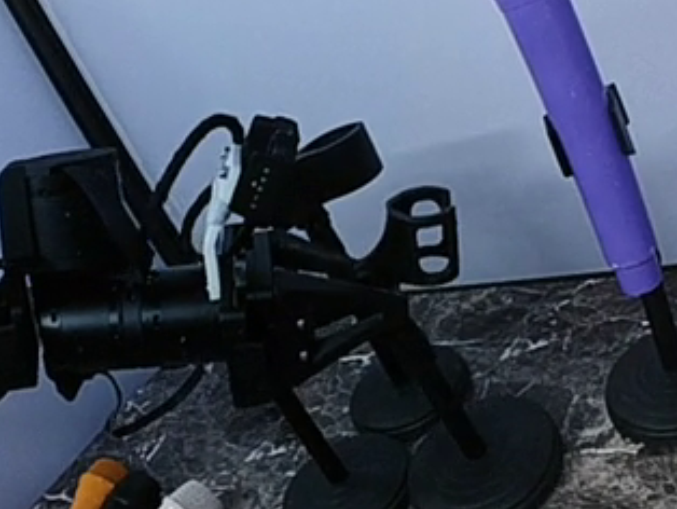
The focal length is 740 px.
**Need the farther of the surface at (415, 37) and the surface at (481, 272) from the camera.
A: the surface at (481, 272)
B: the surface at (415, 37)**
A

**The surface at (466, 305) vs the surface at (499, 374): is the first one nearer the camera?
A: No
B: Yes**
A

**Give me the direct distance from the surface at (499, 374) to the surface at (557, 298).
A: 0.15 meters
B: 0.07 meters
C: 0.10 meters**
C

**depth of the surface at (557, 298)
A: 0.65 meters
B: 0.39 meters**
A

**What's the depth to the surface at (363, 46)?
A: 0.67 meters
B: 0.40 meters**
A

**In this picture, how far from the camera is the surface at (363, 3)?
A: 0.64 meters
B: 2.92 meters
C: 1.37 meters**
A

**Kindly provide the distance between the surface at (481, 272) and the surface at (466, 305).
A: 0.06 meters
B: 0.03 meters
C: 0.12 meters**
A

